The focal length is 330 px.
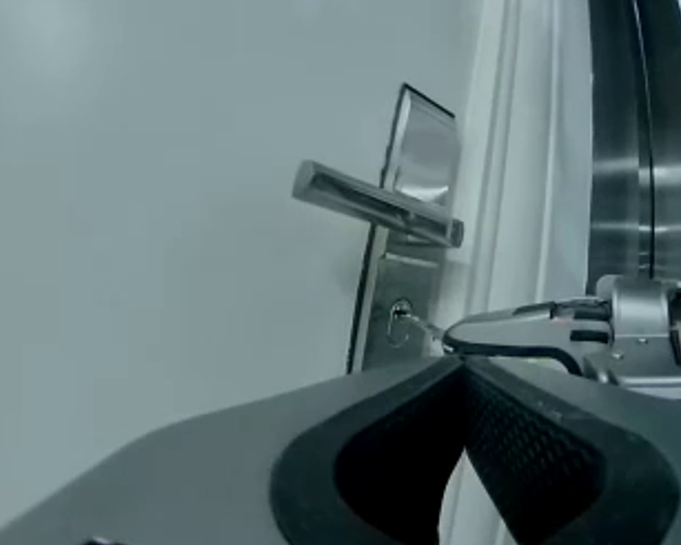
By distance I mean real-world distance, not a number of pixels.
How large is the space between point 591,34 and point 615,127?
252 millimetres

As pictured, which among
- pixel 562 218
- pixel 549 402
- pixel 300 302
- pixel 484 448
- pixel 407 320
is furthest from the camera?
pixel 562 218

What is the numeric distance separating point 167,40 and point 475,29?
1.064ft

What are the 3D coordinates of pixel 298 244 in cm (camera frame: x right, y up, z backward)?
(-2.9, 1.9, -23.8)

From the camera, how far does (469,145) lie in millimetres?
298

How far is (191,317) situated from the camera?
8.25 inches

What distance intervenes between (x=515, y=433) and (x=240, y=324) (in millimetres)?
181

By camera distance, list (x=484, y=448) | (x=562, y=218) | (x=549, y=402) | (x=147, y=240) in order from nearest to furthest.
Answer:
(x=549, y=402)
(x=484, y=448)
(x=147, y=240)
(x=562, y=218)

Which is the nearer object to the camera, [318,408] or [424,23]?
[318,408]

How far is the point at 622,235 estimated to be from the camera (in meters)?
0.400

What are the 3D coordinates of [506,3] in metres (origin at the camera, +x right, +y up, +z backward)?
(0.185, 0.330, -0.289)

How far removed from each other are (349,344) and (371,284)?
0.048 metres

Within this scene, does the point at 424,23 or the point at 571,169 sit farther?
the point at 571,169

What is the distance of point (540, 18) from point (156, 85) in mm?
447

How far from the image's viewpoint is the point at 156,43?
0.174 m

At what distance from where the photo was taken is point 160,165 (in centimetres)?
19.0

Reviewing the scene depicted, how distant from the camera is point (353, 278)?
261 millimetres

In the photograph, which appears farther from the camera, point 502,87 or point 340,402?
point 502,87

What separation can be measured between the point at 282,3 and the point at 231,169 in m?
0.129

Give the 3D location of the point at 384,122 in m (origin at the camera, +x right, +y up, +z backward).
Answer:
(0.032, 0.124, -0.260)

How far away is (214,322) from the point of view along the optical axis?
21.6cm

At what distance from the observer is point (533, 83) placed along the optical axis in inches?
11.87

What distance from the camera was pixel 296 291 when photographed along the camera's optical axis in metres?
0.240
